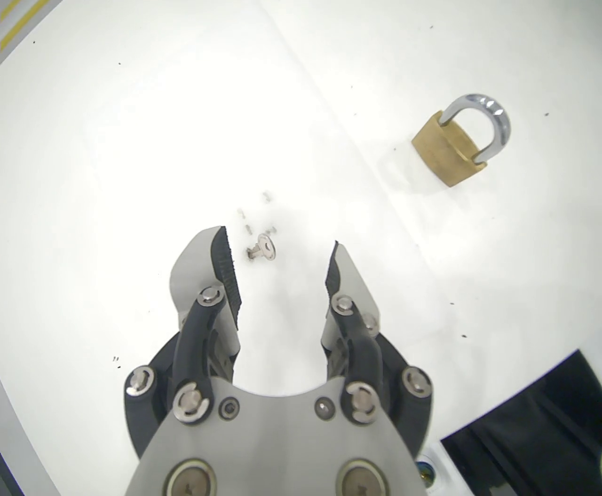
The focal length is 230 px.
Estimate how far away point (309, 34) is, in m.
0.176
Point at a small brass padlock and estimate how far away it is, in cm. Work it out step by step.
Location: (442, 143)
Edge pixels: (439, 111), (487, 159)
Apparent size = sqrt((487 - 439)**2 + (159 - 111)**2) = 68 px
Real size ~ 4.0 cm
Distance = focal length * real size / apparent size = 230 * 4.0 / 68 = 13.5 cm
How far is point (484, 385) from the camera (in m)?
0.154
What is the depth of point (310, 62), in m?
0.175
